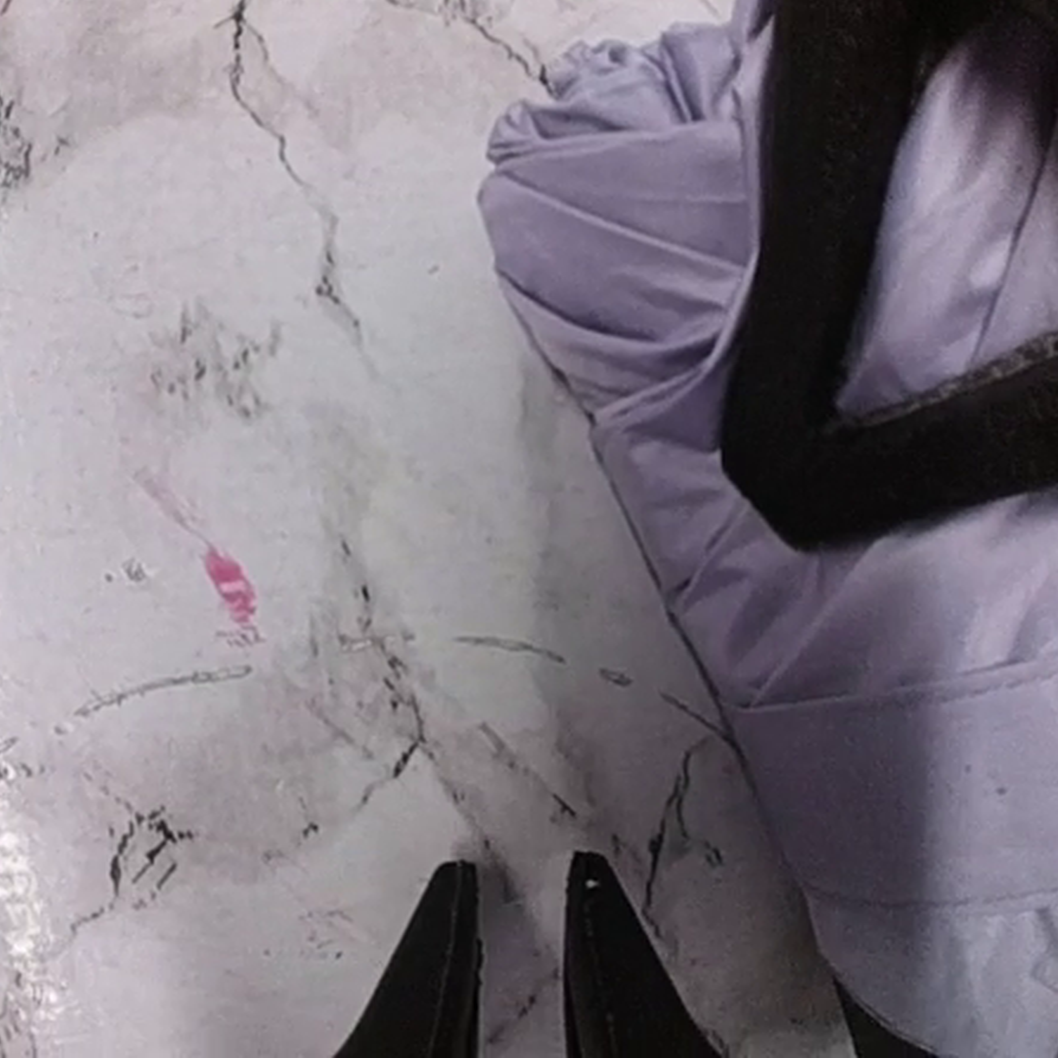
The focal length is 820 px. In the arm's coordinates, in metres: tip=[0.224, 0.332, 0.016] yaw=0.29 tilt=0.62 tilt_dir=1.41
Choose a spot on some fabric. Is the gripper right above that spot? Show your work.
Fabric: pixel (1007, 633)
Going straight down, the gripper lands at: (506, 882)
Error right in the image ≈ 0.033 m
Error up in the image ≈ 0.035 m
Image right, in the arm's axes = (cos(yaw), sin(yaw)) = (cos(0.29), sin(0.29)) = (0.958, 0.286)
Image up, in the arm's axes = (-sin(yaw), cos(yaw)) = (-0.286, 0.958)
Move = error right · image right + error up · image up = 0.033 · (0.958, 0.286) + 0.035 · (-0.286, 0.958) = (0.022, 0.043) m
Goal = tip + move = (0.224, 0.332) + (0.022, 0.043) = (0.246, 0.375) m
Length of the move = √(0.022² + 0.043²) = 0.048 m
Lined up (within 0.02 m)? 0.048 ≥ 0.02, so no
